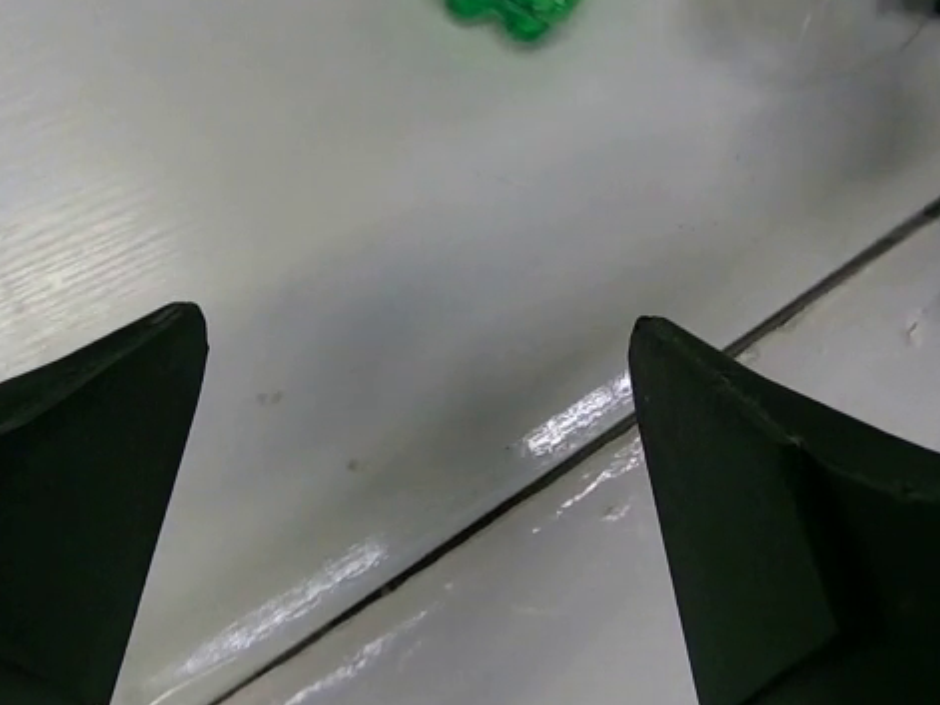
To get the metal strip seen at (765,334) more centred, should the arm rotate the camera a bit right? yes
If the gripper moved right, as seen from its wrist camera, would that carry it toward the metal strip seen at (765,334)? yes
